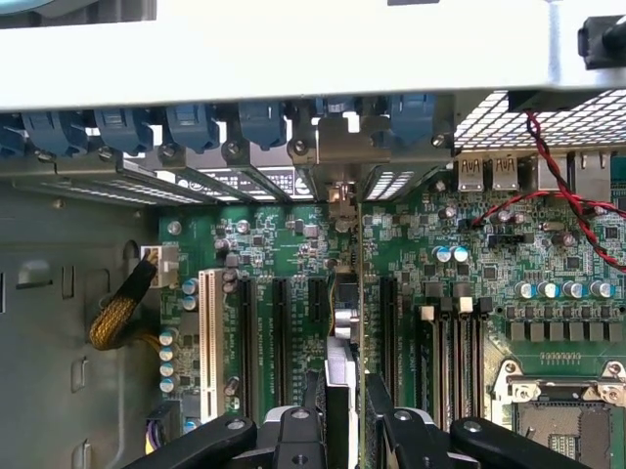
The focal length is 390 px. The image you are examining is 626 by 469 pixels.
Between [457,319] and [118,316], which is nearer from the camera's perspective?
[118,316]

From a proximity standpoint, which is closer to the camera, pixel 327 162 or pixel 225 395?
pixel 327 162

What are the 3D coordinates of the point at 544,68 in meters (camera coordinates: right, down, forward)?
(0.043, -0.032, 0.071)

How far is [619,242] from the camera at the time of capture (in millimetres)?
212

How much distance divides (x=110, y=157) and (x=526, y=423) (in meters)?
0.243

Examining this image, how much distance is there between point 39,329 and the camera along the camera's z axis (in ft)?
0.491

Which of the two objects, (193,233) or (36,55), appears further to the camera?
(193,233)

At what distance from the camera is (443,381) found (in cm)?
21.4

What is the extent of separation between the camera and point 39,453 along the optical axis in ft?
0.487

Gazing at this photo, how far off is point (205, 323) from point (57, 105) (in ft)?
0.518

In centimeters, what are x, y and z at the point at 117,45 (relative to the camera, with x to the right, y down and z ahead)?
(-3.9, -3.9, 7.6)

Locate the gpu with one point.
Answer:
(342, 333)

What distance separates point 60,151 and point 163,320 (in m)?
0.140

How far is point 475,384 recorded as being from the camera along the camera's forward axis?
0.214m

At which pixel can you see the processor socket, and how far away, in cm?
(558, 421), 21.2 cm

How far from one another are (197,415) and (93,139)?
0.172 meters

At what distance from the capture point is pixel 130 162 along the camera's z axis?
0.416 ft

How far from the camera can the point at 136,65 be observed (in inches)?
2.98

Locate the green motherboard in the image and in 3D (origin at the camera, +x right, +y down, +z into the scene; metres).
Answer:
(265,235), at (-0.027, -0.002, 0.227)

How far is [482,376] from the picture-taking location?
21.4 cm
